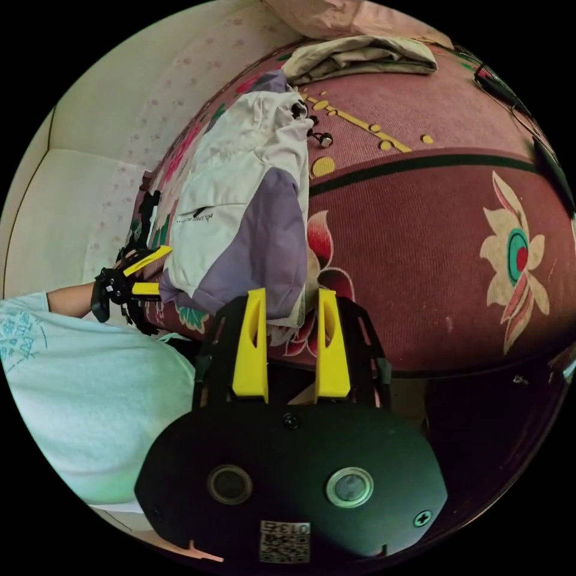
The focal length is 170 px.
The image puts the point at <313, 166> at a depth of 0.204m.
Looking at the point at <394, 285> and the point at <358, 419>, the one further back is the point at <394, 285>.
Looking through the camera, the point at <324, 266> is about 0.203m away.
